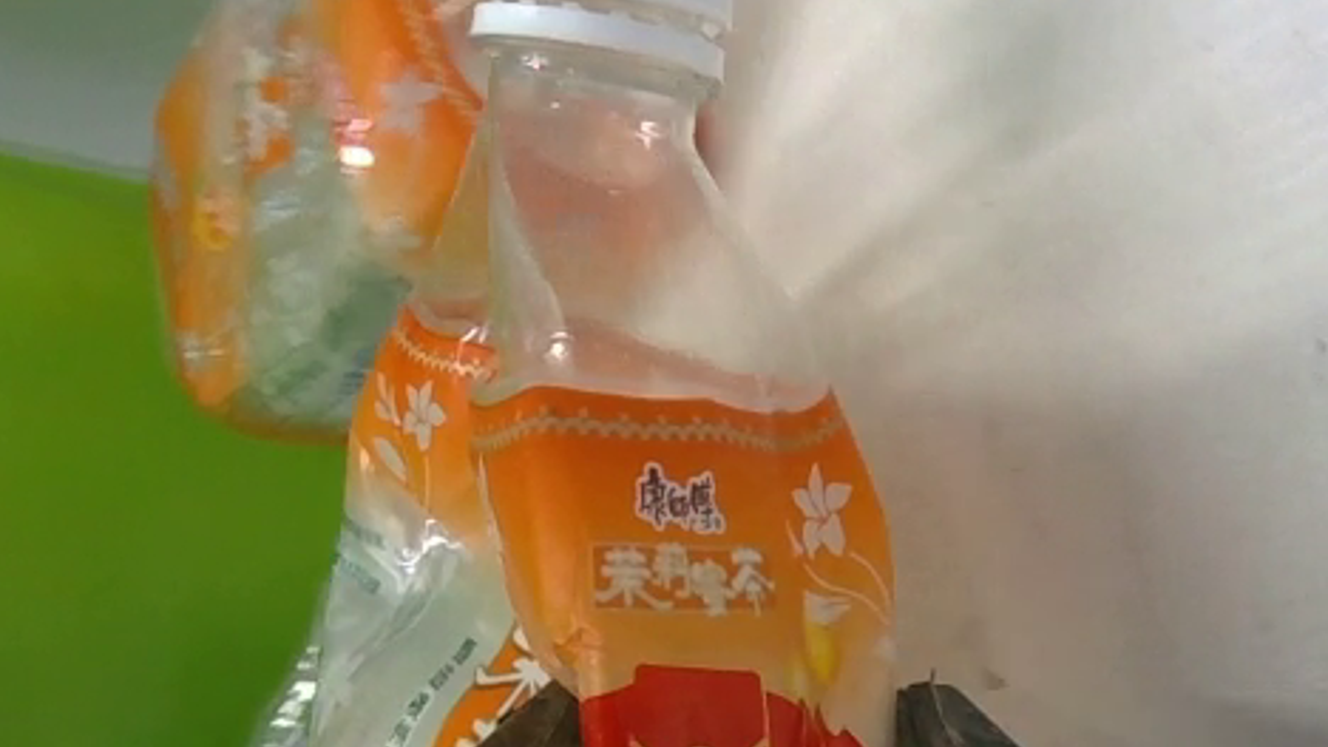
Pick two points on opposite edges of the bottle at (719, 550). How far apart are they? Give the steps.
Real size ≈ 4.3 cm
Edges: (508, 578), (883, 530)
Size in the image = √((883 - 508)² + (578 - 530)²) = 378 px
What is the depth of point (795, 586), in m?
0.131
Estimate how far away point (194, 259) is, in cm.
28.8
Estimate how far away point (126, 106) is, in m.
0.485
